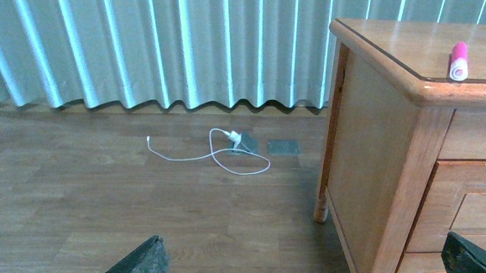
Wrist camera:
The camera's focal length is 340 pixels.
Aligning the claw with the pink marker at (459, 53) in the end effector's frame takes 0.196 m to the right and 0.008 m up.
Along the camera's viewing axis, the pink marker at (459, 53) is 0.355 m out.
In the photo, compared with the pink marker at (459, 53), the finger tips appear lower.
